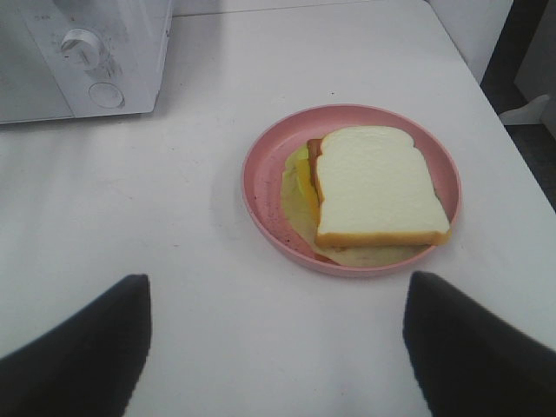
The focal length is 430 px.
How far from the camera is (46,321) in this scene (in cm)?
37.3

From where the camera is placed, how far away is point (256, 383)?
1.096 ft

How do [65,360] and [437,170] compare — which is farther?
[437,170]

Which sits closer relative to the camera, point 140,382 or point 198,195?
point 140,382

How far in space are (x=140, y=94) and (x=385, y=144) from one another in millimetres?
277

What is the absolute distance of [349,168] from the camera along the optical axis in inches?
15.80

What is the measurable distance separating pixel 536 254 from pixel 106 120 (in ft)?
1.593

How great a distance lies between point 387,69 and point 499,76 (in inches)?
50.22

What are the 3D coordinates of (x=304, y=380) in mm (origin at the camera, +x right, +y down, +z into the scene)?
(20, 144, 334)

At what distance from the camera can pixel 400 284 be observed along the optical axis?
15.05 inches

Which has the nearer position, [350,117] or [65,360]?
[65,360]

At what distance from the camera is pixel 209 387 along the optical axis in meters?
0.333

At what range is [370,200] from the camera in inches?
14.85

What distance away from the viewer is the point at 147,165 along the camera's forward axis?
484 millimetres

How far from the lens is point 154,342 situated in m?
0.358

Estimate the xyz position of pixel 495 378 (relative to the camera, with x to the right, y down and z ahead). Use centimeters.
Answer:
(3.9, 3.3, 7.8)

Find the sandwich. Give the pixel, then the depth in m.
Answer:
(373, 186), 0.387 m

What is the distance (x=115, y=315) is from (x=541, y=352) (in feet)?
0.276
